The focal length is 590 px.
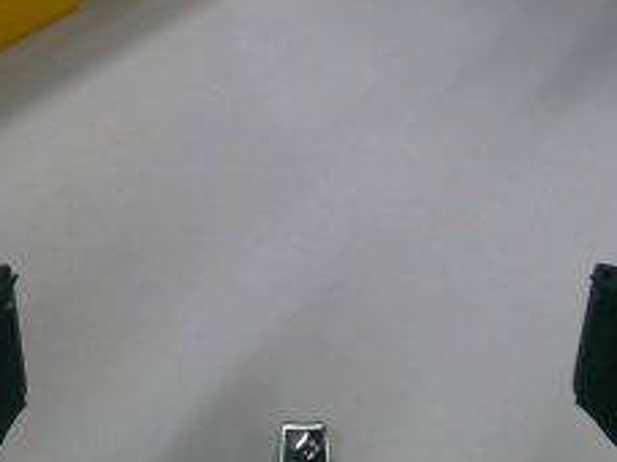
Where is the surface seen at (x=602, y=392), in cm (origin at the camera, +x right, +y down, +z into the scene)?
(4.3, 2.4, 9.3)

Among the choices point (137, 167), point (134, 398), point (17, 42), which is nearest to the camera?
point (134, 398)

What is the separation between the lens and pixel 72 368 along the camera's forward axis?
0.159m

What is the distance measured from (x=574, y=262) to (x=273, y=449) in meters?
0.120

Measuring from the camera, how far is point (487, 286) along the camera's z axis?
0.195m

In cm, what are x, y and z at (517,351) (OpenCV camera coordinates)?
(6.1, 3.6, 18.2)

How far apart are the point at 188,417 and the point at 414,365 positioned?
66 millimetres

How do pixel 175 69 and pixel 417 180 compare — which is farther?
pixel 175 69

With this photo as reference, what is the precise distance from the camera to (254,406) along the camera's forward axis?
0.524 feet

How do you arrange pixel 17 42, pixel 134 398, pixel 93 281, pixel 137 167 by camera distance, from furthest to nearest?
pixel 17 42
pixel 137 167
pixel 93 281
pixel 134 398

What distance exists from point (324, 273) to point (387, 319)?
2.4 cm

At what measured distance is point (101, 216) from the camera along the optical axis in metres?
0.193

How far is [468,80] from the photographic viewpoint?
0.262 m

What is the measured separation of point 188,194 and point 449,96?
0.119m

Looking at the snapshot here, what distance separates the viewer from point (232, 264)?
18.8 cm

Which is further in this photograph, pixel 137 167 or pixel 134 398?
pixel 137 167

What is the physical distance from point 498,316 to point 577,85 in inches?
5.11

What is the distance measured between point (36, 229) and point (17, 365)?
117 mm

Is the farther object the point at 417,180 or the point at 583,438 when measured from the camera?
the point at 417,180

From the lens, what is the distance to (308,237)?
7.82 inches

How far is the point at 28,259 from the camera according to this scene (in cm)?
17.8

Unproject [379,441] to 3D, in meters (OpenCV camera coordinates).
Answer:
(0.018, 0.056, 0.159)

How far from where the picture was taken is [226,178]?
0.211 metres
